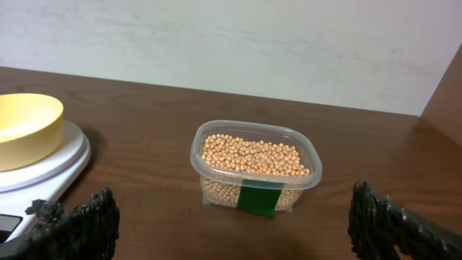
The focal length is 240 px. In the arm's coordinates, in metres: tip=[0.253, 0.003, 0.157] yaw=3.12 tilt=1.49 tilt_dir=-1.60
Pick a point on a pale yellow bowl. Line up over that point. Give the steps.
Pale yellow bowl: at (31, 111)
Spot straight below the gripper: below the image
Gap right in the image ≈ -0.264 m
Gap up in the image ≈ 0.217 m
Image right, in the arm's axes = (cos(yaw), sin(yaw)) = (cos(3.12), sin(3.12)) = (-1.000, 0.022)
Image up, in the arm's axes = (-sin(yaw), cos(yaw)) = (-0.022, -1.000)
Move = gap right × image right + gap up × image up = -0.264 × (-1.000, 0.022) + 0.217 × (-0.022, -1.000) = (0.259, -0.223) m
Target = tip + move = (0.253, 0.003) + (0.259, -0.223) = (0.512, -0.220) m
Distance to move = √(0.259² + (-0.223)²) = 0.342 m
Lined up already (within 0.02 m)? 0.342 ≥ 0.02, so no
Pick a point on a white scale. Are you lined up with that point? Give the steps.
White scale: at (40, 180)
Spot straight below the gripper: below the image
Gap right in the image ≈ -0.207 m
Gap up in the image ≈ 0.137 m
Image right, in the arm's axes = (cos(yaw), sin(yaw)) = (cos(3.12), sin(3.12)) = (-1.000, 0.022)
Image up, in the arm's axes = (-sin(yaw), cos(yaw)) = (-0.022, -1.000)
Move = gap right × image right + gap up × image up = -0.207 × (-1.000, 0.022) + 0.137 × (-0.022, -1.000) = (0.204, -0.142) m
Target = tip + move = (0.253, 0.003) + (0.204, -0.142) = (0.457, -0.139) m
Distance to move = √(0.204² + (-0.142)²) = 0.249 m
Lined up (within 0.02 m)? 0.249 ≥ 0.02, so no
